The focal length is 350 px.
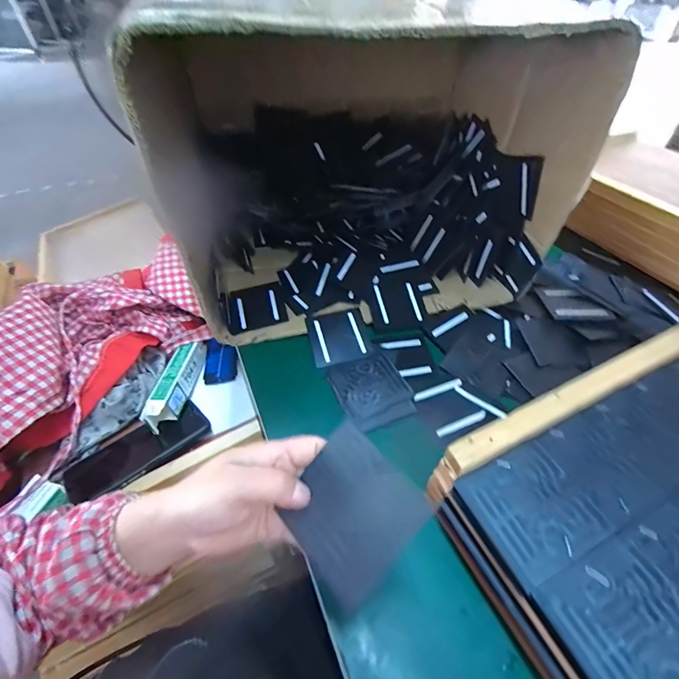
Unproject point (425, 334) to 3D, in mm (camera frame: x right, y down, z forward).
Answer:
(117, -6, 482)

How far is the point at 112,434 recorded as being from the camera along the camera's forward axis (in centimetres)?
47.0

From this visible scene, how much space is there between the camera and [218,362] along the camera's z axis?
1.848 ft

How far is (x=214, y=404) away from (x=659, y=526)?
1.834ft

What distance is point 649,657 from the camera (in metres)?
0.201

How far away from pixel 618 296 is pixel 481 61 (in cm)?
40.3

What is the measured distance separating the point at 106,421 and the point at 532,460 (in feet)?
1.667

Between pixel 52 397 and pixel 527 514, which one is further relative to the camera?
pixel 52 397

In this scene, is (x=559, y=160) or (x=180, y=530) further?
(x=559, y=160)

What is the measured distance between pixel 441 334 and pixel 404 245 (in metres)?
0.201

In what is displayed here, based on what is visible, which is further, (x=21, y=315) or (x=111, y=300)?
(x=111, y=300)

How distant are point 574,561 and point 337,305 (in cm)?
37.3

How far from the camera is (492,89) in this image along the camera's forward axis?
51.8 centimetres

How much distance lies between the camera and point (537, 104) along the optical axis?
1.452 ft

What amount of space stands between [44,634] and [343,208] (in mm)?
591

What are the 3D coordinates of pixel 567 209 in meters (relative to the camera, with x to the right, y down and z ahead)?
(0.275, -0.156, 0.424)

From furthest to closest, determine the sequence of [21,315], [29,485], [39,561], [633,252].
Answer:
[633,252] → [21,315] → [29,485] → [39,561]

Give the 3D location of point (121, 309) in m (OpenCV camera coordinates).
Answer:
(-0.333, -0.045, 0.540)

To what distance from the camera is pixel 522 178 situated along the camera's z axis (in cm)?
47.9

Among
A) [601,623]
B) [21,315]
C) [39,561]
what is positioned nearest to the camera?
[601,623]

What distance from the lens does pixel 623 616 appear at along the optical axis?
0.213 metres

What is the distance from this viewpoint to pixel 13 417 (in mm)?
380

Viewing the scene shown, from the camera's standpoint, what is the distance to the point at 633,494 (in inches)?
10.19
